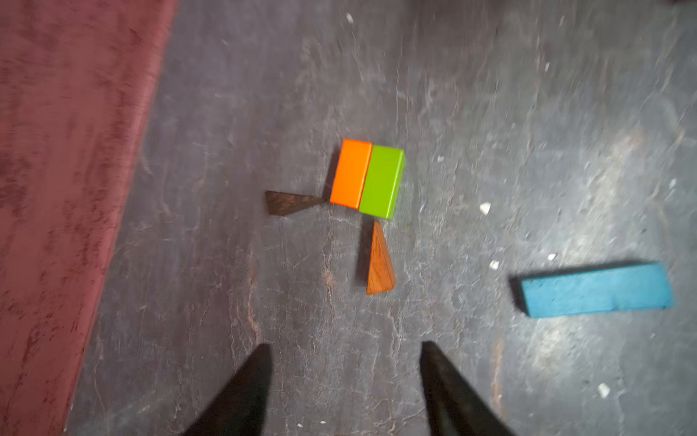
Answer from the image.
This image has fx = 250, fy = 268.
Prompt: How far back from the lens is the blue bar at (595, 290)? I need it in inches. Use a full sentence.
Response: The blue bar at (595, 290) is at a depth of 7.3 in.

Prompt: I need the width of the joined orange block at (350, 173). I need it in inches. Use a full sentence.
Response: The breadth of the joined orange block at (350, 173) is about 1.2 in.

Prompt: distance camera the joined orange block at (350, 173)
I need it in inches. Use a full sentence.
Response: The camera is separated from the joined orange block at (350, 173) by 9.3 in.

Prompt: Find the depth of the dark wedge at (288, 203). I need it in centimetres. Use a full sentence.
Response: The range from the camera to the dark wedge at (288, 203) is 25.5 cm.

